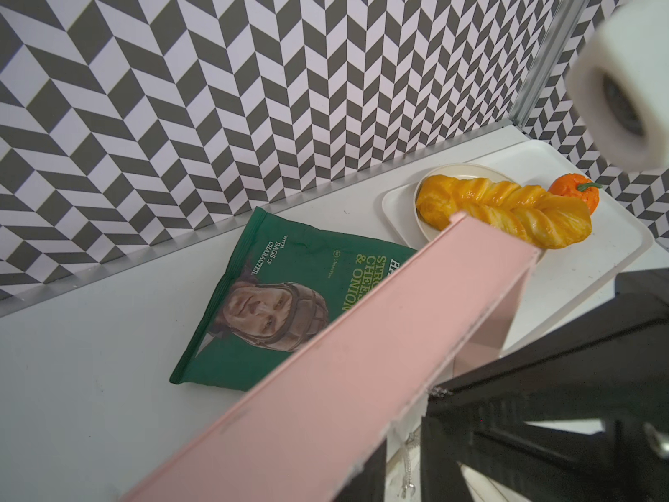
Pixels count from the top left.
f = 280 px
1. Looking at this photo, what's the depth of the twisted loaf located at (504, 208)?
13.5 in
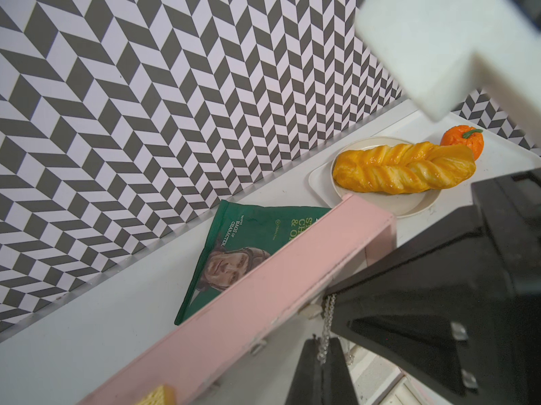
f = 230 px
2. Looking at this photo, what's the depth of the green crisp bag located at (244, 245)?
14.7 in
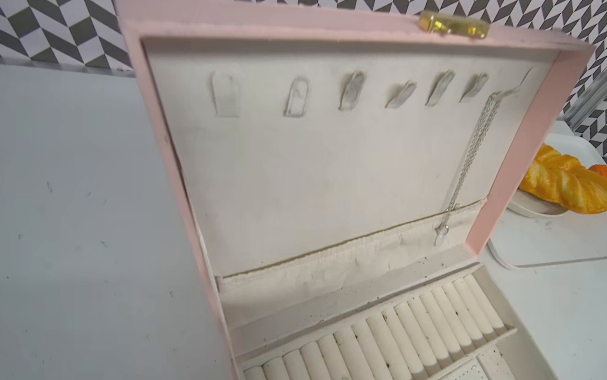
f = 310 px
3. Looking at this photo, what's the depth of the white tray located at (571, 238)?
16.1 in
